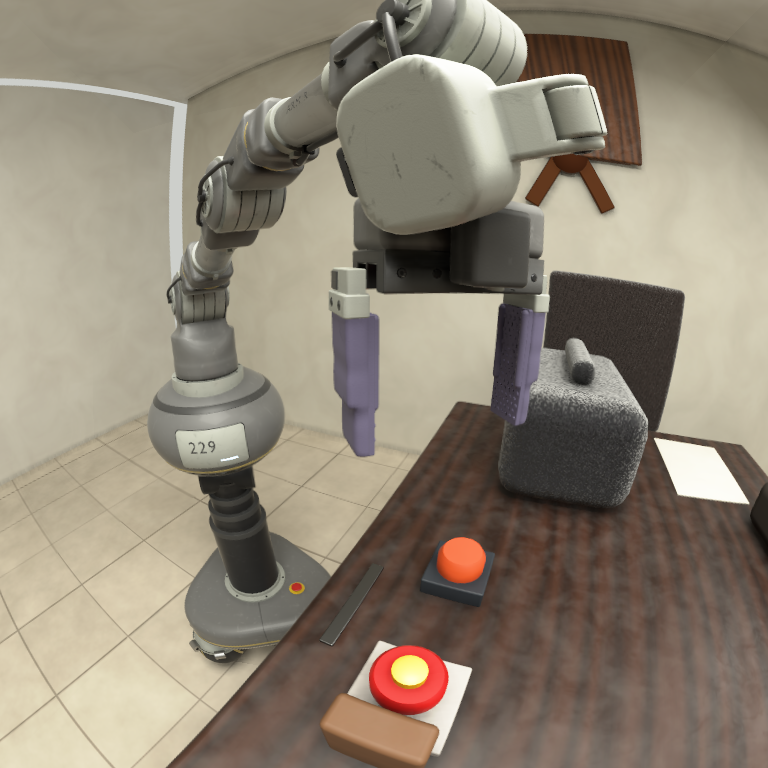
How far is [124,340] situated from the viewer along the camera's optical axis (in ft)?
8.014

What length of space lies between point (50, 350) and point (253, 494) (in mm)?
2257

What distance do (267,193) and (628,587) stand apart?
746 millimetres

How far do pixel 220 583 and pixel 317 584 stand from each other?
31.2cm

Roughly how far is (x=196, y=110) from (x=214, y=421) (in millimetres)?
2980

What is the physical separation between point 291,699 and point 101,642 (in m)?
1.220

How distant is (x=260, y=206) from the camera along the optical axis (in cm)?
38.3

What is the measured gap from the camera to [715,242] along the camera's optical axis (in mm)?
1215

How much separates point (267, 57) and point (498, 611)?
304.3cm

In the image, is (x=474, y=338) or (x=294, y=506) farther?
(x=474, y=338)

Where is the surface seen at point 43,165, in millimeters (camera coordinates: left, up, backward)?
(2311, 1483, -1429)

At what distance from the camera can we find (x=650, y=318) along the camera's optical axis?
922 mm

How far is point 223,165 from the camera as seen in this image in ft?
1.065

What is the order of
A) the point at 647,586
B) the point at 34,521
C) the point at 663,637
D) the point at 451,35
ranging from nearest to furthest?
the point at 451,35, the point at 663,637, the point at 647,586, the point at 34,521

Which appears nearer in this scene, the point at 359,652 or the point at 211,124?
the point at 359,652

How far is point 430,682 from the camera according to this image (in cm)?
27.7

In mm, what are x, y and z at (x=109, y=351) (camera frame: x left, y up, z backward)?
(2131, 252, -2326)

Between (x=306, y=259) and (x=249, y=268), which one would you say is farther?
(x=249, y=268)

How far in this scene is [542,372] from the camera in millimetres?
725

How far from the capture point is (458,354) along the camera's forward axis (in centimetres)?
198.0

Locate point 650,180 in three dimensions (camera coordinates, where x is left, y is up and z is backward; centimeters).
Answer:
(-129.0, 98.5, -127.7)

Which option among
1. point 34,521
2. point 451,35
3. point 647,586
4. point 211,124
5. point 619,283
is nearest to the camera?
point 451,35

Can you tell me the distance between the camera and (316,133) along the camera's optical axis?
249 mm
